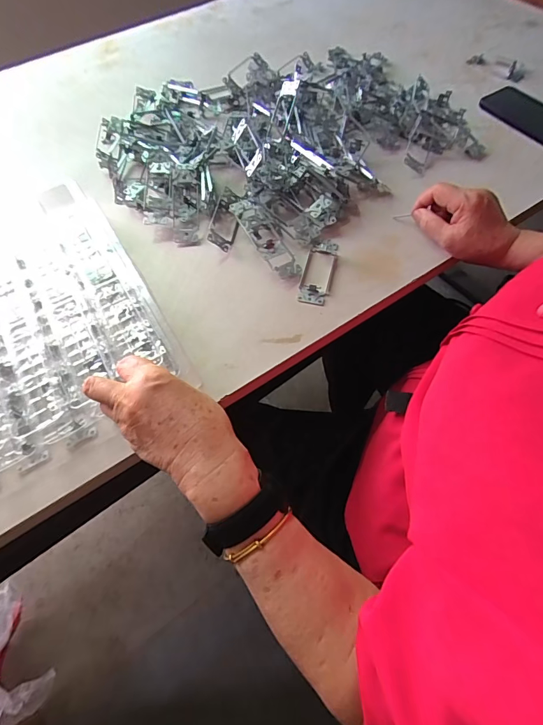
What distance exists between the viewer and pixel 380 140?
0.604 metres

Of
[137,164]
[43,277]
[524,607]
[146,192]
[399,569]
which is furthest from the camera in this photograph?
[137,164]

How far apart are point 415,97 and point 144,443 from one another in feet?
2.318

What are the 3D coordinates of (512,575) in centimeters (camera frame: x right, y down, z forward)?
(12.0, 10.5, 19.0)

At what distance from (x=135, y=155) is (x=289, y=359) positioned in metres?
0.425

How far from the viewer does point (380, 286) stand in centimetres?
48.6

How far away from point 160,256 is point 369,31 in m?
0.655

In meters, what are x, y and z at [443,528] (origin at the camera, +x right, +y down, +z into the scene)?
(0.107, 0.103, 0.237)

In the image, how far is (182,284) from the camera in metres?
0.501

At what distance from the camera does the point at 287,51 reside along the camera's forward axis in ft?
2.710

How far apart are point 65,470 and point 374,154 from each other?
601 mm

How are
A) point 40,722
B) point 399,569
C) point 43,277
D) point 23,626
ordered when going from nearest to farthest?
point 399,569
point 43,277
point 40,722
point 23,626

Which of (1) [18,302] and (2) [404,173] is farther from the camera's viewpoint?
(2) [404,173]

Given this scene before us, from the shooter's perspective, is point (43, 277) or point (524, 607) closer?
point (524, 607)

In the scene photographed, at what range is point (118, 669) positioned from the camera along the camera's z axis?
899 mm

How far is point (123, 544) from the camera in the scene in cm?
102.1

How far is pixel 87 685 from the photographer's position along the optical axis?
0.869 m

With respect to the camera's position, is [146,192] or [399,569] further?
[146,192]

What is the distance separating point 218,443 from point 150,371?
0.274ft

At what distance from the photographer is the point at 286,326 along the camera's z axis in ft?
1.528

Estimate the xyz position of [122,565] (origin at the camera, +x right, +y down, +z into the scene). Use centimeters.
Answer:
(-39.1, 53.0, 100.1)

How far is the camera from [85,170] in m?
0.623

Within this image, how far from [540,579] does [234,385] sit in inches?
12.27
